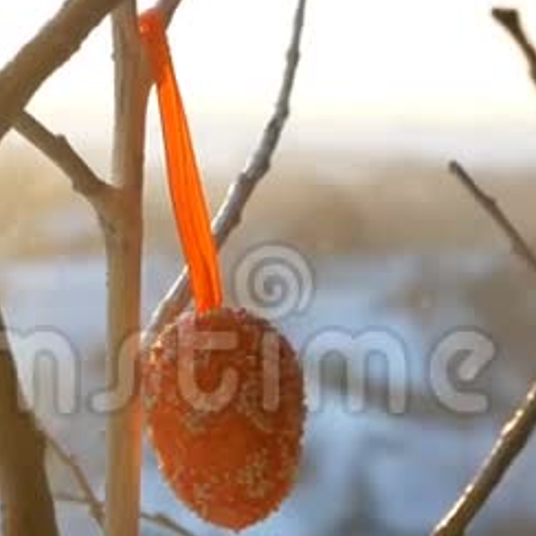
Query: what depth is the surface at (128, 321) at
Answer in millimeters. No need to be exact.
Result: Maybe 667 mm.
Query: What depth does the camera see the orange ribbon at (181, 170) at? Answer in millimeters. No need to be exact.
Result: I'd estimate 612 mm.
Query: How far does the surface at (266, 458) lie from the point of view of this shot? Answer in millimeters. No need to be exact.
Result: Roughly 626 mm.
